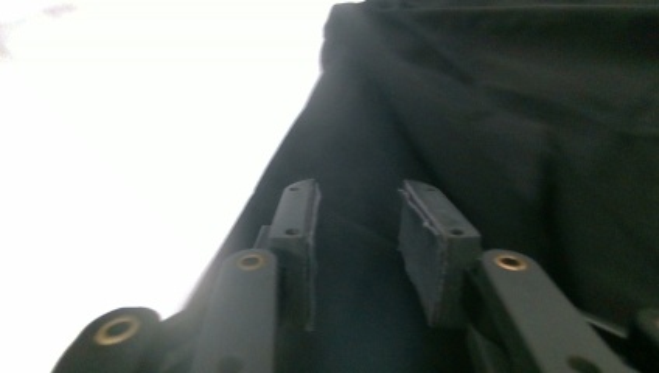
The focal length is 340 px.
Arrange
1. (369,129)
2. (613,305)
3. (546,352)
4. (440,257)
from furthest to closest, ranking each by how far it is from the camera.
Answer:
1. (369,129)
2. (613,305)
3. (440,257)
4. (546,352)

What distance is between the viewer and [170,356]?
0.055 m

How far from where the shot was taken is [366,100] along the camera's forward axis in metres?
0.176

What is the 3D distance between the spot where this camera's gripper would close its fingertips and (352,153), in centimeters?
5.2

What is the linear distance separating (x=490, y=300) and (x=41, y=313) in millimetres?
174

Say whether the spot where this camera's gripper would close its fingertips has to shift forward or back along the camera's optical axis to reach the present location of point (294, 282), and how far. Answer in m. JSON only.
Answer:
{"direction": "back", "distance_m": 0.039}

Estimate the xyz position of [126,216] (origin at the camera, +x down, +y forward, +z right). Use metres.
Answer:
(0.015, 0.161, -0.097)

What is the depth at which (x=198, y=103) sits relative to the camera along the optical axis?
0.191 metres

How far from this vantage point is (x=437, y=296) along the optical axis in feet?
0.246

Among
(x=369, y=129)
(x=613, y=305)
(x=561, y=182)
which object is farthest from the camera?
(x=369, y=129)

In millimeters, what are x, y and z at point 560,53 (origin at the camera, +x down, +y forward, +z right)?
(-72, 182, 126)

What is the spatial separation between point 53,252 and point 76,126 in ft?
0.252

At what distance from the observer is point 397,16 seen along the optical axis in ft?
0.686

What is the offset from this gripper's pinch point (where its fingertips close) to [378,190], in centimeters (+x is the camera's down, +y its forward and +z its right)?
(-0.5, 2.9, 1.2)

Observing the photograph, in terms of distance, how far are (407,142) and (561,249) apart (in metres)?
0.077

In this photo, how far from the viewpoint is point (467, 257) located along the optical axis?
72 millimetres

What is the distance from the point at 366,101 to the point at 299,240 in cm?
12.0

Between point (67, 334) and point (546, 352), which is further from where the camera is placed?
point (67, 334)

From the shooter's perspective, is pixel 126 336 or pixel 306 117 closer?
pixel 126 336

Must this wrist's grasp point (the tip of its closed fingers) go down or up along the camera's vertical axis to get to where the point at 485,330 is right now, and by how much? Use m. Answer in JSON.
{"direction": "down", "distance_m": 0.022}

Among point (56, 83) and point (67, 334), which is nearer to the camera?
point (67, 334)

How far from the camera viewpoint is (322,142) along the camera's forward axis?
0.537 feet

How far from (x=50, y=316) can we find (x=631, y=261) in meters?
0.215

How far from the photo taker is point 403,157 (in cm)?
15.5

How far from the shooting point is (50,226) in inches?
6.40

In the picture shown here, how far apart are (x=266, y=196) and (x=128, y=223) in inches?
2.69

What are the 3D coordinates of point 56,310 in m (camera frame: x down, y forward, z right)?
(0.053, 0.142, -0.115)
